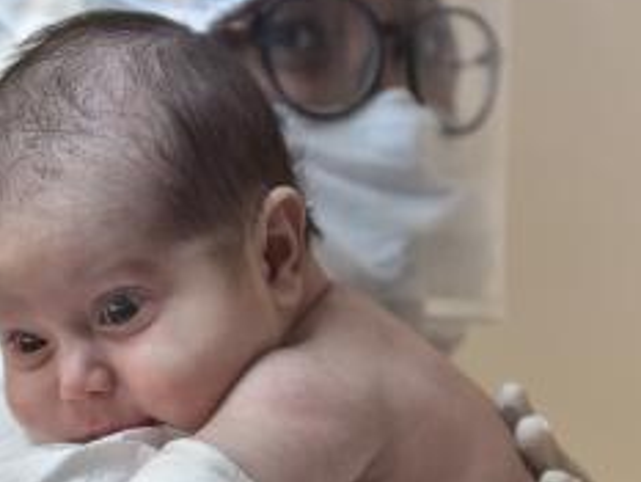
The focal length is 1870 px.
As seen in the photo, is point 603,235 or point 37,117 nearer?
point 37,117

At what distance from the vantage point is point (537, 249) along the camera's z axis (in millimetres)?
926

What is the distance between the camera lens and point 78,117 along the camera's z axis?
66cm

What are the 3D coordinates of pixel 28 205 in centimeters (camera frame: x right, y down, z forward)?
(-10, -1, 66)

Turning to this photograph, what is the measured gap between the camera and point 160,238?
655 mm

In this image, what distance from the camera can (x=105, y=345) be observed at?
67cm

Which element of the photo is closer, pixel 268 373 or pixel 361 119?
pixel 268 373

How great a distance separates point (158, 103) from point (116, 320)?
3.1 inches

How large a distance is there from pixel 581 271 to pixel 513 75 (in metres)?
0.11

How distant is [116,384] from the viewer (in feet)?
2.19

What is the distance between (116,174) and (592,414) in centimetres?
32

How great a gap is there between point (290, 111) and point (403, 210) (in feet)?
0.24

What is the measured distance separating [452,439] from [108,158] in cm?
18

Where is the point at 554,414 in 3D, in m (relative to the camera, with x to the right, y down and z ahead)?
(0.10, 0.08, 0.84)

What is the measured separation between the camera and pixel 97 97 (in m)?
0.66

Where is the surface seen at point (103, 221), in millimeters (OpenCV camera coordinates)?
(-76, -7, 649)

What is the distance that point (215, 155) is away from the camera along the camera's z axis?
67 centimetres

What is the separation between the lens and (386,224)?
89 centimetres

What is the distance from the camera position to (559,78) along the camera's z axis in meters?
0.97

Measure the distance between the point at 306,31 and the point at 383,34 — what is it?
0.13ft

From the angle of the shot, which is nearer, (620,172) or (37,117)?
(37,117)
